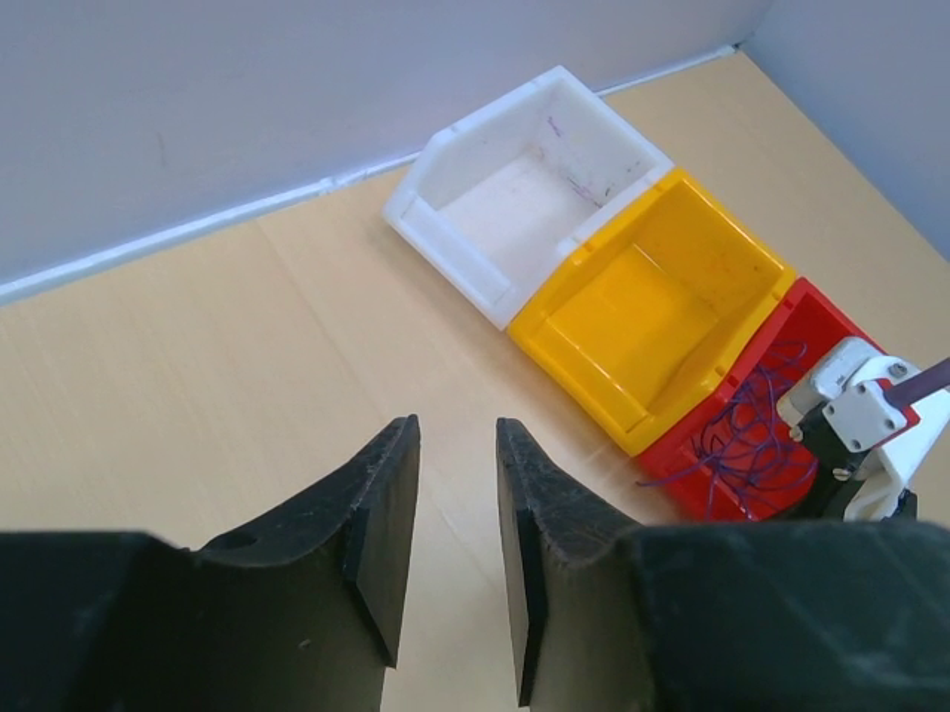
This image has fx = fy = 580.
The white bin at pixel 512,186 — left of the gripper or not? (Y/N)
=> N
Give me the side offset to the yellow bin at pixel 647,315, measured from the fingertips. Measure in cm. Roughly is fine.
=> The lateral shift required before the jaws line up with the yellow bin at pixel 647,315 is 14 centimeters to the right.
how far till the fingertips are even with the yellow bin at pixel 647,315
Measure in cm. Roughly is fine.
=> For the fingertips to be even with the yellow bin at pixel 647,315, the arm must advance 23 centimeters.
Tell me how far into the scene the white bin at pixel 512,186 sits, measured from the camera. Measure in cm. Roughly is fine.
=> From where the picture was taken, the white bin at pixel 512,186 is about 47 centimeters away.
